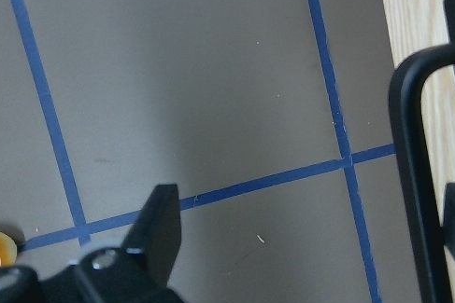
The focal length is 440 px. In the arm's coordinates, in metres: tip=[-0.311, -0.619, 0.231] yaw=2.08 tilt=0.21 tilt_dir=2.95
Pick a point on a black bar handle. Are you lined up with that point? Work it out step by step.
Black bar handle: at (408, 175)
Where the gripper would land: (263, 124)
Gap right in the picture ≈ 0.029 m
Gap up in the picture ≈ 0.011 m (as if seen from straight overhead; perspective puts the point's pixel below the landing spot)
Picture right, in the arm's axes = (cos(yaw), sin(yaw)) = (cos(2.08), sin(2.08)) = (-0.487, 0.873)
Picture up, in the arm's axes = (-sin(yaw), cos(yaw)) = (-0.873, -0.487)
Move = gap right × picture right + gap up × picture up = 0.029 × (-0.487, 0.873) + 0.011 × (-0.873, -0.487) = (-0.024, 0.020) m
Goal = tip + move = (-0.311, -0.619) + (-0.024, 0.020) = (-0.335, -0.599) m
Length of the move = √((-0.024)² + 0.020²) = 0.031 m
Lined up (within 0.02 m)? 0.031 ≥ 0.02, so no
